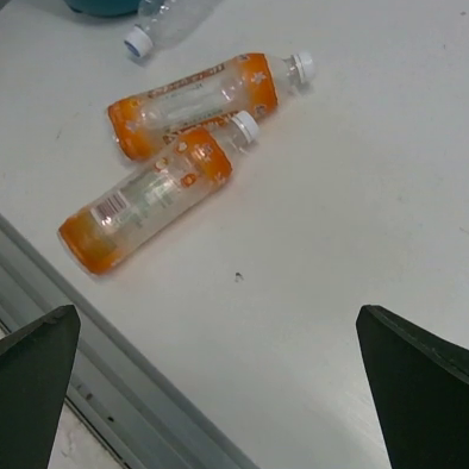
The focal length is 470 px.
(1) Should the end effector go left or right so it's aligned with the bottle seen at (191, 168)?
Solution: left
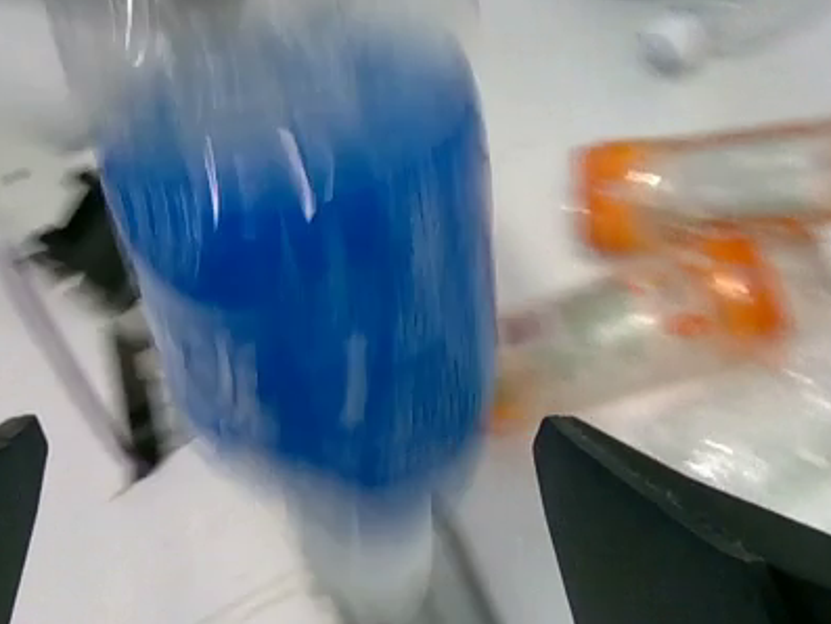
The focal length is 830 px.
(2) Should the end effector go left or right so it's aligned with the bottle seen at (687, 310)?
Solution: right
